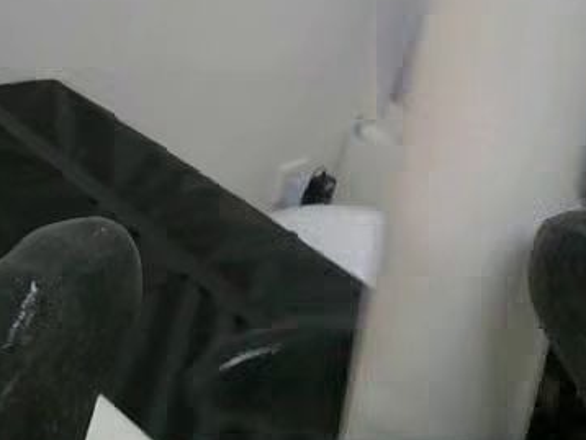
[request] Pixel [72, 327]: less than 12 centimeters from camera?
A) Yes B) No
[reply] A
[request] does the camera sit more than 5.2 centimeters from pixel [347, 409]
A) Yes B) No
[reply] A
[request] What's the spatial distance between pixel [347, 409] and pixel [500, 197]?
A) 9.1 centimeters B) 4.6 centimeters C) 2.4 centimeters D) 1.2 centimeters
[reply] B
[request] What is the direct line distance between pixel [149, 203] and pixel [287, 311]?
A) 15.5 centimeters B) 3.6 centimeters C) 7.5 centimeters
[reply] A
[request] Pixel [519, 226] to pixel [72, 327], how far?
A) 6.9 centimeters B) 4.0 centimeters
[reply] A
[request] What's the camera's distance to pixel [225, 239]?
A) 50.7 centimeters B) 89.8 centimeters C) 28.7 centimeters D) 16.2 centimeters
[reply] A
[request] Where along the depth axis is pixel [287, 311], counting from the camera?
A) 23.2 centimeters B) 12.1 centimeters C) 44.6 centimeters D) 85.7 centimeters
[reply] C
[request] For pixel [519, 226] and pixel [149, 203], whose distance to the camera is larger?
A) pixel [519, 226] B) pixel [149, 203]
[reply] B
